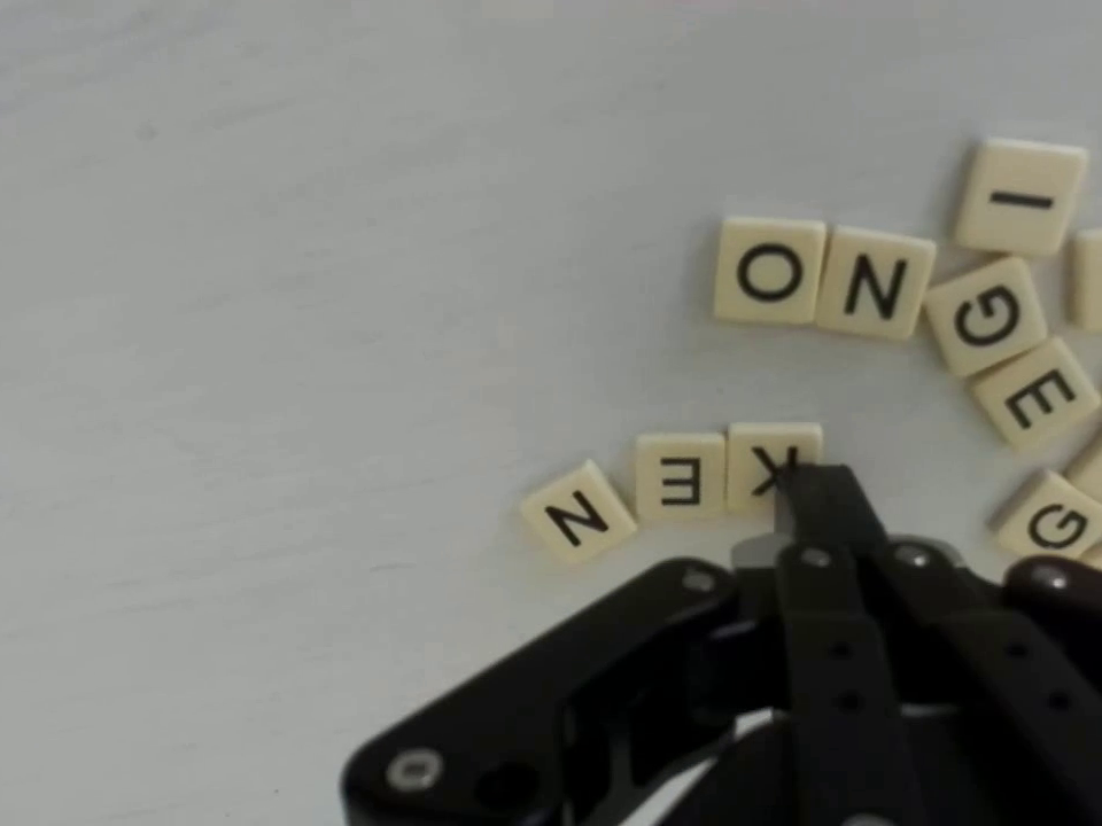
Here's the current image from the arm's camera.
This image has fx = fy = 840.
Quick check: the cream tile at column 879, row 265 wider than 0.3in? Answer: Yes
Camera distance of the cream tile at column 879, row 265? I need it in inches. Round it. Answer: Approx. 6in
